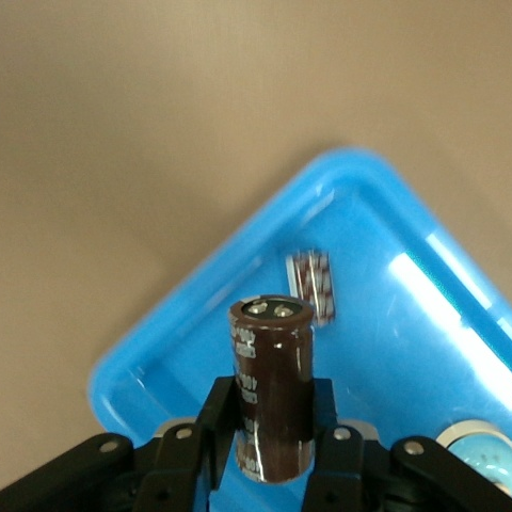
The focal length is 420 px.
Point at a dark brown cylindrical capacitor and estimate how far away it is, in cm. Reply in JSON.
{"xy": [270, 324], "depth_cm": 13.3}
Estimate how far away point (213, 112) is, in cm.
28.3
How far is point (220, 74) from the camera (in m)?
0.279
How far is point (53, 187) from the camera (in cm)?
29.2
